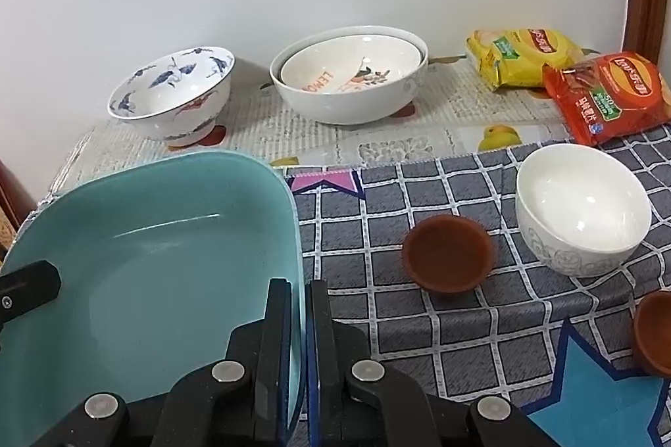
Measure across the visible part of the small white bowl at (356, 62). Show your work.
Actual span ≈ 18.3 cm
Opposite edges: (280, 75), (419, 51)
Span in the image = √((419 − 280)² + (75 − 51)²) = 141 px
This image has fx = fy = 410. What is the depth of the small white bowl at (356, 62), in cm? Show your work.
Depth = focal length × actual span / span in the image = 410 × 18.3 / 141 = 53.2 cm
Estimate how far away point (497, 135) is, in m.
0.406
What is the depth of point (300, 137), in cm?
48.3
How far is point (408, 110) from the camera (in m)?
0.485
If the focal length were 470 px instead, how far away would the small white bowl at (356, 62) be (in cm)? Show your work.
Depth = focal length × actual span / span in the image = 470 × 18.3 / 141 = 61.0 cm
